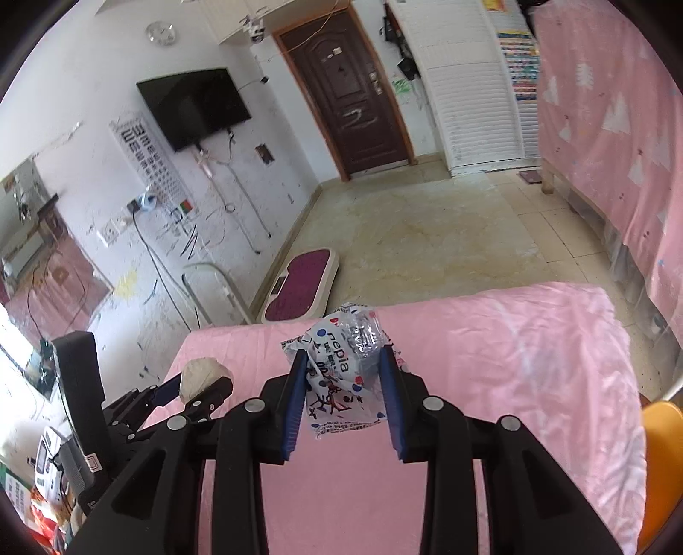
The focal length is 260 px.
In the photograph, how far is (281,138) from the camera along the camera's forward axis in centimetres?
228.0

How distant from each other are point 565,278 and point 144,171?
2.189 metres

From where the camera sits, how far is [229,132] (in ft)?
5.091

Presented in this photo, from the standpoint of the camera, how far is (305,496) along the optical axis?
0.165 m

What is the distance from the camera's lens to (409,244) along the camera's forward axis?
1.627m

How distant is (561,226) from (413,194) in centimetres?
126.9

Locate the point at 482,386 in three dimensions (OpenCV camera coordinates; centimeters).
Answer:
(11.0, 7.5, 17.5)

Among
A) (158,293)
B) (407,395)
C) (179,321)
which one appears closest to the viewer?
(407,395)

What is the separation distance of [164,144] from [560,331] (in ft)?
5.571

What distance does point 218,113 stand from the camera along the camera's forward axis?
1.362 meters

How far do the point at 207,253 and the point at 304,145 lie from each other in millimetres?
1974

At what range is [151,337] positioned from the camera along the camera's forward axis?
37.69 inches

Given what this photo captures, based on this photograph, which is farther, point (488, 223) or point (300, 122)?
point (300, 122)

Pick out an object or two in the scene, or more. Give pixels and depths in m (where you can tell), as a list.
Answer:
- crinkled printed plastic wrapper (347, 371): 0.117 m
- paper wad (200, 377): 0.203 m
- orange chair (661, 460)

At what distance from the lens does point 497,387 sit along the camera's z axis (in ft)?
0.554

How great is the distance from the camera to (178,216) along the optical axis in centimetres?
116.0

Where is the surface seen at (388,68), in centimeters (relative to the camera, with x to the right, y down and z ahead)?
(45.7, -222.6, 189.7)

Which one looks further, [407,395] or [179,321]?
[179,321]
